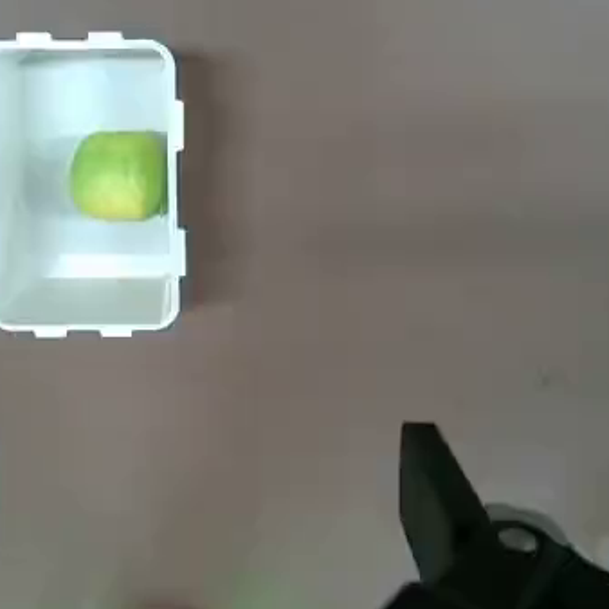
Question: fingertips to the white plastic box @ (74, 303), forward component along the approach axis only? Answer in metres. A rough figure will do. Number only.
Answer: 0.42

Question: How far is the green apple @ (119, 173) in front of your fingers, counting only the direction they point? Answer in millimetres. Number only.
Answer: 381

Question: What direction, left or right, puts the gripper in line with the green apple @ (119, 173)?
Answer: left

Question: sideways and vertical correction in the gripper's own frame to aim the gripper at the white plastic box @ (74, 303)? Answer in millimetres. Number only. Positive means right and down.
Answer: [-133, 84]

